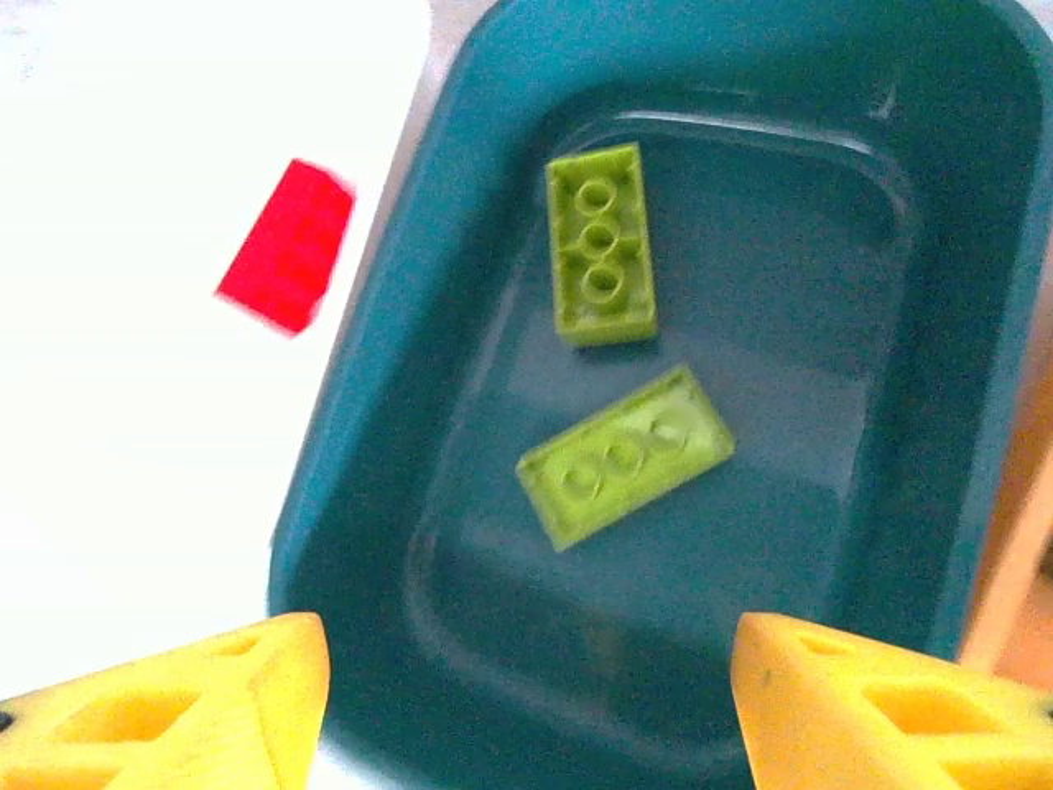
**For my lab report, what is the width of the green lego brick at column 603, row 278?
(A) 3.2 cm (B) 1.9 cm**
A

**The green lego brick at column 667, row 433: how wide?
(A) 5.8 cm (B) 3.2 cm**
B

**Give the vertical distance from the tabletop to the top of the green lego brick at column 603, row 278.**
1.9 cm

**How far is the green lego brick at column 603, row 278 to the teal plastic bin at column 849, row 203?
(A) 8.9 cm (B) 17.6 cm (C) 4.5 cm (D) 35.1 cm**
A

